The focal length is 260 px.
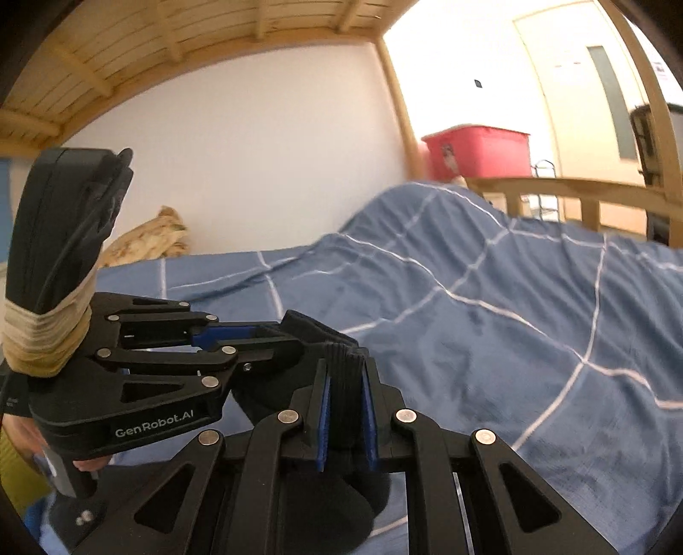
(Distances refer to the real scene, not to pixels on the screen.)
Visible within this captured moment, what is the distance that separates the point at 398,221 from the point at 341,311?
467 millimetres

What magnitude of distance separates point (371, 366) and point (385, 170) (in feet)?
3.920

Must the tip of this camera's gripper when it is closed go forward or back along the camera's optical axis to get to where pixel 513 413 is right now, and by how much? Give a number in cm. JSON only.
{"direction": "forward", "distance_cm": 7.2}

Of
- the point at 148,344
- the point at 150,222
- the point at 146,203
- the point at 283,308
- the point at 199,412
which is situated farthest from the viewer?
the point at 146,203

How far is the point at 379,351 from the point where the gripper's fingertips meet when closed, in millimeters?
236

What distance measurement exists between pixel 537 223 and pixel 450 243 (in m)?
0.272

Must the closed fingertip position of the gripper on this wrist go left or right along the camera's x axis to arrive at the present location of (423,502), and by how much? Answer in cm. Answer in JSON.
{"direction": "right", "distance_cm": 1.7}

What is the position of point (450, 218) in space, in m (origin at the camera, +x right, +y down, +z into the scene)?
(0.294, -0.210, 0.672)

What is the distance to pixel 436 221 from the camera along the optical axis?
700 millimetres

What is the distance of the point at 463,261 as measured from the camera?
535 mm

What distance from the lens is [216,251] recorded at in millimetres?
991

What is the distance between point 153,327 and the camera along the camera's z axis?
0.117 m

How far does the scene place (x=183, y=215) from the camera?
914mm

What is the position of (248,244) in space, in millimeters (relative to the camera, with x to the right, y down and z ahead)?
(-399, -201, 1022)

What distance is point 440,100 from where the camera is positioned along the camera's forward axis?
1.079m

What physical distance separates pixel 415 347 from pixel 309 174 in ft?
3.078

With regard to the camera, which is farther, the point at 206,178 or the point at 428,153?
the point at 428,153

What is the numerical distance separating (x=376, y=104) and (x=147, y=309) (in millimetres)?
1318

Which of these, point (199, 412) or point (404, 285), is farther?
point (404, 285)

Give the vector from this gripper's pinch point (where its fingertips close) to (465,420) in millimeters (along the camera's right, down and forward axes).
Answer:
(120, 91, 95)

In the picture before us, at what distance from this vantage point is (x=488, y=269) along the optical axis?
0.473 m

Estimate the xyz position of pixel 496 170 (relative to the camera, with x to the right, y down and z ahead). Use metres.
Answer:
(0.642, -0.524, 0.900)

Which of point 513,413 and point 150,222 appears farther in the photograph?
point 150,222

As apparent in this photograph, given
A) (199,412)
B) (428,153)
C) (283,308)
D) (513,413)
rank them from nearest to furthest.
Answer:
(199,412), (513,413), (283,308), (428,153)

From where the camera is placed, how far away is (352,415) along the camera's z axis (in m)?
0.107

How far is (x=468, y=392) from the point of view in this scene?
0.252 m

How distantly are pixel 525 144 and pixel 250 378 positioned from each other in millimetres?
1462
